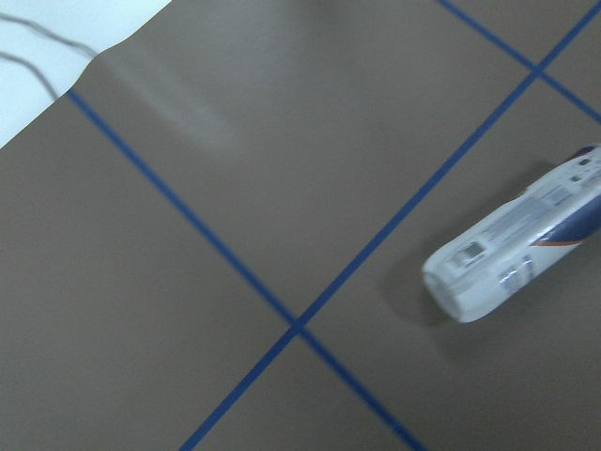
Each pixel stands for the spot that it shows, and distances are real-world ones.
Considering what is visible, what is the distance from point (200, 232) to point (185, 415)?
0.18 metres

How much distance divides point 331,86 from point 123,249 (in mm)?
290

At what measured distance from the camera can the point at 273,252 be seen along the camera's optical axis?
1.473ft

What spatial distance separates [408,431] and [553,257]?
0.20 metres

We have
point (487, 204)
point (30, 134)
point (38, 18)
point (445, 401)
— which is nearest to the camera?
point (445, 401)

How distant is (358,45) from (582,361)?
0.41 metres

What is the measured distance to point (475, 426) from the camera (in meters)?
0.40

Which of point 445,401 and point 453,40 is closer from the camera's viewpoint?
point 445,401

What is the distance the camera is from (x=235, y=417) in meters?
0.41

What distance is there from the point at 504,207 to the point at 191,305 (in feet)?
1.04

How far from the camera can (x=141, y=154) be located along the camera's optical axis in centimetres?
47.7

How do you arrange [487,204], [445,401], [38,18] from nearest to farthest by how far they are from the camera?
[445,401] → [487,204] → [38,18]

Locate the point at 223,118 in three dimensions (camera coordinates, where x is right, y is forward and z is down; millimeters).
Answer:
(-86, 489, -122)

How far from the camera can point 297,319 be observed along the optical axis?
43.1 cm

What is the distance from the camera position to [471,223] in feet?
1.48

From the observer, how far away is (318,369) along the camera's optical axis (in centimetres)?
41.7

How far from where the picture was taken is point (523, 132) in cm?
48.4

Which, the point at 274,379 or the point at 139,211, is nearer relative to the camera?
the point at 274,379

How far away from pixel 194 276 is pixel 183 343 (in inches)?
2.60

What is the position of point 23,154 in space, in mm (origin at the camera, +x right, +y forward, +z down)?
(-306, 480, -81)

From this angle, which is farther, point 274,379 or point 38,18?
point 38,18

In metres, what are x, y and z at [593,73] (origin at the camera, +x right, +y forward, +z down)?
(0.340, 0.501, -0.178)

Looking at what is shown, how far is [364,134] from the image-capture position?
0.48 metres
